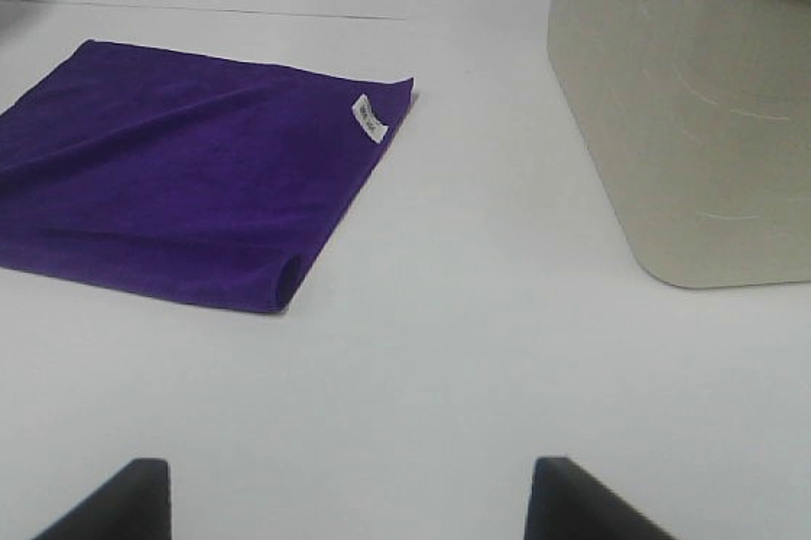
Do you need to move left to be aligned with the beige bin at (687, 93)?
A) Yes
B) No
B)
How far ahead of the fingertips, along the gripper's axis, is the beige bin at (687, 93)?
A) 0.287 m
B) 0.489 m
A)
